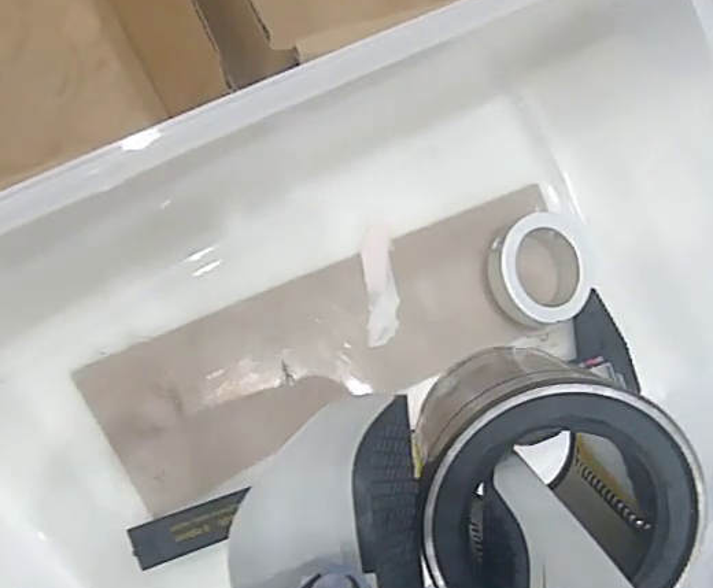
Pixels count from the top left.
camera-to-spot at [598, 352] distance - 11.9 inches.
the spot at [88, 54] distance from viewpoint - 10.3 inches.
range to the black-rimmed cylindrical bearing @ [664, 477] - 4.6 inches.
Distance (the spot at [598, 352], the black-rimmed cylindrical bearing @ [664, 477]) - 7.6 inches.
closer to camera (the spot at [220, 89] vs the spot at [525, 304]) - The spot at [220, 89].
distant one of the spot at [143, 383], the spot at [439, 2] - The spot at [439, 2].
